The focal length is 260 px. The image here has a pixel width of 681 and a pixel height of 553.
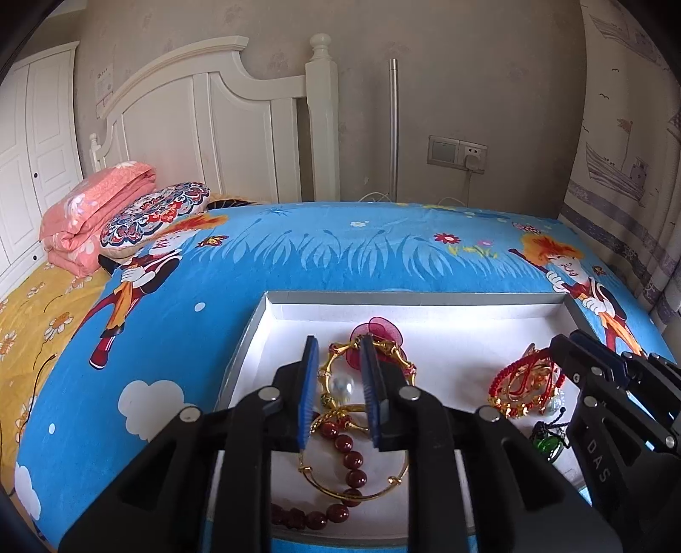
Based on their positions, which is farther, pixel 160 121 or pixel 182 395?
pixel 160 121

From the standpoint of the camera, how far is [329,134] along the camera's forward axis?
0.644 meters

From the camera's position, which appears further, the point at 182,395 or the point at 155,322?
the point at 155,322

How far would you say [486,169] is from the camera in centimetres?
62.8

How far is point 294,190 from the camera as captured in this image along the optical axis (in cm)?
79.3

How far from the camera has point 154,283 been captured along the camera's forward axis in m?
0.270

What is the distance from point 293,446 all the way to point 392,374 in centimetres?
4.3

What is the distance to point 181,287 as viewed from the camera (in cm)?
26.3

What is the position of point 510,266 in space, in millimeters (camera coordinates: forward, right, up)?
(284, 219, 17)

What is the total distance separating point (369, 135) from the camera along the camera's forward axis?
0.671 m

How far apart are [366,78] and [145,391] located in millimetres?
806

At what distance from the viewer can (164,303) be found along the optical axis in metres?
0.243

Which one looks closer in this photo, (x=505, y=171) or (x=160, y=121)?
(x=505, y=171)

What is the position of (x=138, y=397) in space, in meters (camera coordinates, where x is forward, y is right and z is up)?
(0.151, -0.163, -0.095)

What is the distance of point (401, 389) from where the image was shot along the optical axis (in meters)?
0.075

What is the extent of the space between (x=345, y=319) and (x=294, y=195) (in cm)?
68.3

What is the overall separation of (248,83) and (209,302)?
0.738m

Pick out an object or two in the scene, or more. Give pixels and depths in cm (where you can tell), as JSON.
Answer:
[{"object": "dark red bead bracelet", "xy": [353, 462]}, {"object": "patterned pillow", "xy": [158, 213], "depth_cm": 52.3}, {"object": "red flower", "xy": [383, 330], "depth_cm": 18.1}, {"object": "pearl", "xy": [341, 387], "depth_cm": 16.4}, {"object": "folded pink quilt", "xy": [98, 209]}, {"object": "gold bamboo-link bracelet", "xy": [332, 350]}]
